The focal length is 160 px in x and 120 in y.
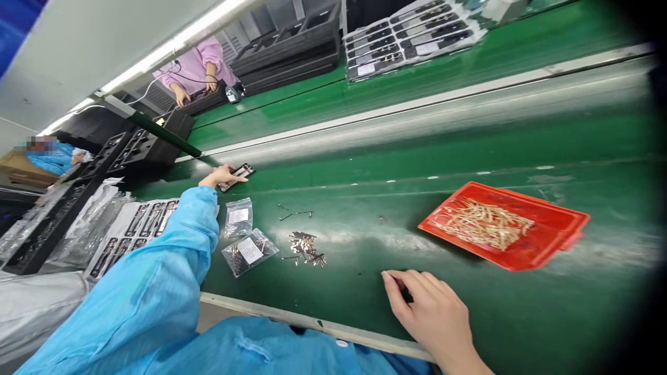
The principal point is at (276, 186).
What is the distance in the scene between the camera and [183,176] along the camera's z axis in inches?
40.95

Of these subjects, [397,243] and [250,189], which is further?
[250,189]

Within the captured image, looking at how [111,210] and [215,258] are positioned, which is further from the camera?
[111,210]

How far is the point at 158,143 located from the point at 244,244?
81.1 centimetres

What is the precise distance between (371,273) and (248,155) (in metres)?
0.611

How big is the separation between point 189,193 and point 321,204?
0.340 metres

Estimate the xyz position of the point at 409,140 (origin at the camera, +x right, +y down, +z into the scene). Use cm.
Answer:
(34.9, -16.1, 42.6)

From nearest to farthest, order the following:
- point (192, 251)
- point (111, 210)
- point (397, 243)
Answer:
point (192, 251) → point (397, 243) → point (111, 210)

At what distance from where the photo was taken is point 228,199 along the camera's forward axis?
57.4 cm

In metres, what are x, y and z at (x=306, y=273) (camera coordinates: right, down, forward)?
(0.067, 0.257, 0.363)

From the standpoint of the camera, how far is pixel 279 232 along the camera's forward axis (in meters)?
0.436

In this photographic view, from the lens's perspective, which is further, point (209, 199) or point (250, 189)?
point (250, 189)

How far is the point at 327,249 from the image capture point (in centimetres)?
37.2

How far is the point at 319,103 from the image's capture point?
65.2 centimetres

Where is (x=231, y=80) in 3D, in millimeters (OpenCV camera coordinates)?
(-293, -915, 1050)

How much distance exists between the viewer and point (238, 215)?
0.509 m

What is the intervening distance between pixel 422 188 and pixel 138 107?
3752 millimetres

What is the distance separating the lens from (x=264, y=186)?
0.539 metres

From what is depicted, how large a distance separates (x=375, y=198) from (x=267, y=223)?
293 mm

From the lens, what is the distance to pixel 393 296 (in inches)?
10.56

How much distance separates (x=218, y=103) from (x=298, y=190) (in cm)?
95.6

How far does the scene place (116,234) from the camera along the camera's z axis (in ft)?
2.176

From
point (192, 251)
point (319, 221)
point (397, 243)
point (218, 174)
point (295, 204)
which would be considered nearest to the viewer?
point (192, 251)
